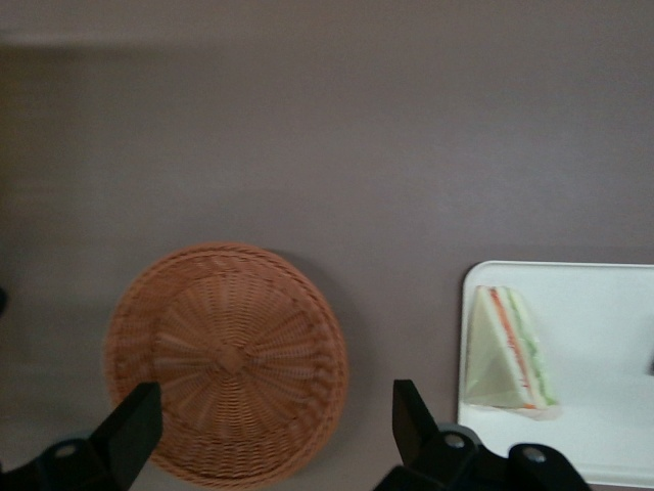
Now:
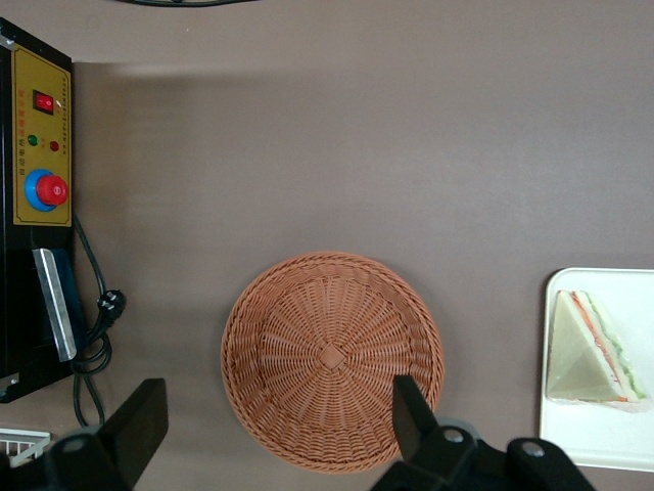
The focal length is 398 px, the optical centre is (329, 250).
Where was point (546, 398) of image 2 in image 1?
[463, 404]
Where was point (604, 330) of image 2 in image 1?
[520, 329]
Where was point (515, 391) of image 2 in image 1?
[432, 396]
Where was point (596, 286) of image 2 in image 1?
[516, 281]
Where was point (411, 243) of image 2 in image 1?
[319, 234]
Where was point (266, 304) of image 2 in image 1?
[158, 301]
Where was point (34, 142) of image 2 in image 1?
out of view
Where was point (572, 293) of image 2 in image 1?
[492, 288]
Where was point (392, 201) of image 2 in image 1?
[299, 187]
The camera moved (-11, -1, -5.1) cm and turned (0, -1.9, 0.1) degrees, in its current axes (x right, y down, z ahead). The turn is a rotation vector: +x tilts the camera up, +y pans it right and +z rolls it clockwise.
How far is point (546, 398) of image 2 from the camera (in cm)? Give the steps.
In image 1: (463, 404)
Lens distortion: small
Without the rotation = (463, 404) rotated by (0, 1.9, -0.1) degrees = (478, 406)
Parallax in x = 478 - 546 = -68 px
Pixels from centre = 478 - 329 = 149 px
Depth = (focal length * move right - pixels from centre * move ahead) / parallax = (398 * (-11) - 149 * (-5.1)) / (-68) = (-4378 - (-759.9)) / (-68) = -3618.1 / (-68) = 53.2 cm
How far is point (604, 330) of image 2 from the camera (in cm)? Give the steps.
In image 1: (520, 329)
Lens distortion: small
Without the rotation = (520, 329) rotated by (0, 1.9, -0.1) degrees = (537, 330)
Parallax in x = 537 - 604 = -67 px
Pixels from centre = 537 - 329 = 208 px
Depth = (focal length * move right - pixels from centre * move ahead) / parallax = (398 * (-11) - 208 * (-5.1)) / (-67) = (-4378 - (-1060.8)) / (-67) = -3317.2 / (-67) = 49.5 cm
